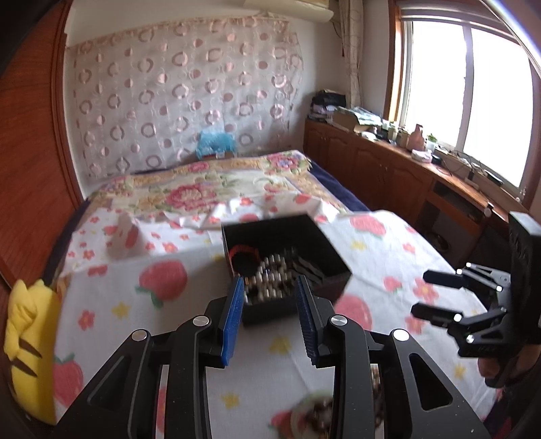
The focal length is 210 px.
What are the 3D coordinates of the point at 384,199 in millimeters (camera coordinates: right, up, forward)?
(845, 225, 1366)

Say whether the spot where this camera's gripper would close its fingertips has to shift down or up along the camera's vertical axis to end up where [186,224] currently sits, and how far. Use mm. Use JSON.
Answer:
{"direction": "up", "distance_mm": 56}

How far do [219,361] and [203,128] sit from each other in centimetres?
204.3

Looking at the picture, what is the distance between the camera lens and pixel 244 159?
1327 millimetres

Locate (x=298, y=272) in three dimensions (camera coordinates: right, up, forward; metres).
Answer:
(0.035, -0.054, 0.258)

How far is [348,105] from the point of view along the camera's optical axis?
5.632ft

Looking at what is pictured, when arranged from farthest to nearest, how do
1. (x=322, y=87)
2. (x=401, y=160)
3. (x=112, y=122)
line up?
(x=322, y=87), (x=112, y=122), (x=401, y=160)

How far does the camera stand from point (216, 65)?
1381 millimetres

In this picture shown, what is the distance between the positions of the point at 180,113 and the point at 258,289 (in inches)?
74.46

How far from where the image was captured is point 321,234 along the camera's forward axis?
272 millimetres

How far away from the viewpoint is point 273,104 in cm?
177.6

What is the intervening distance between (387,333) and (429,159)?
138.3 centimetres

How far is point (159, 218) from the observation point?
79.3 cm

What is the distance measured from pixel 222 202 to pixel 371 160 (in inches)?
45.75

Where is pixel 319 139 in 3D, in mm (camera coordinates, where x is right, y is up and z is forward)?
(498, 903, 1913)

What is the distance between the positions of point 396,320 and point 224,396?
22.8 centimetres

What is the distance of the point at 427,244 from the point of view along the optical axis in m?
0.345

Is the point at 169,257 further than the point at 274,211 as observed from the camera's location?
No

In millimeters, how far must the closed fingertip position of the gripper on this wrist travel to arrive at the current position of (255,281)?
126

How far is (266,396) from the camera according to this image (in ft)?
0.505

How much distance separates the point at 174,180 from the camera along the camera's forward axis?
43.86 inches

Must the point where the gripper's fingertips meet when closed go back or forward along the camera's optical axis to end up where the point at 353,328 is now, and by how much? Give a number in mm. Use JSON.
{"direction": "back", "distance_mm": 62}

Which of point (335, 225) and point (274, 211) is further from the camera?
point (274, 211)

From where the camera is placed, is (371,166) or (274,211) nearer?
(274,211)

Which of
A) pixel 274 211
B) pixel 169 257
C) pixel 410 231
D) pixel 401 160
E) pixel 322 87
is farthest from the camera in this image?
pixel 322 87

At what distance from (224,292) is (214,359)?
19.7 cm

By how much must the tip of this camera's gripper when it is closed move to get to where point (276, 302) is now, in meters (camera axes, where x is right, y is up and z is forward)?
(0.007, -0.037, 0.065)
